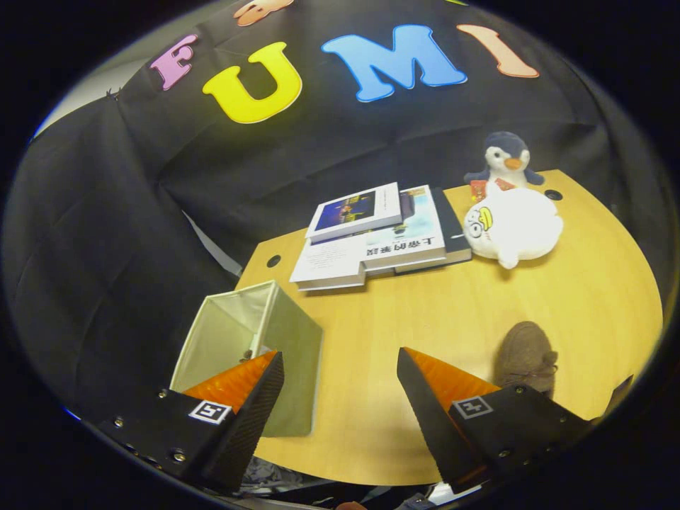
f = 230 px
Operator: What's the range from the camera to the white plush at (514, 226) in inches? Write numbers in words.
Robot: Twelve inches
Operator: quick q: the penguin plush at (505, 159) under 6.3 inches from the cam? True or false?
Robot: False
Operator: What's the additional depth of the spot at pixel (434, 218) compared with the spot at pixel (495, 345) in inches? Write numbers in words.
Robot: Seven inches
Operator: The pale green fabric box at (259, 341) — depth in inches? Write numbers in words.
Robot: Eleven inches
